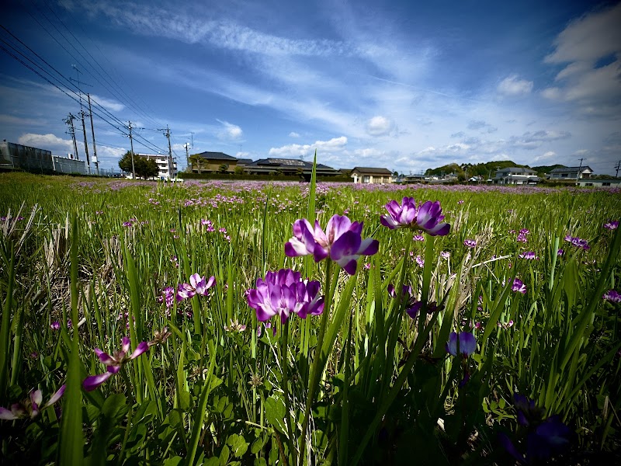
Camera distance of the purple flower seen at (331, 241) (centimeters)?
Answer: 9.3 centimetres
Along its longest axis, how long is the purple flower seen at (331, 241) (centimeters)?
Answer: 2.6 centimetres
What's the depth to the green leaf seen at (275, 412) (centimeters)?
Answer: 9.4 centimetres
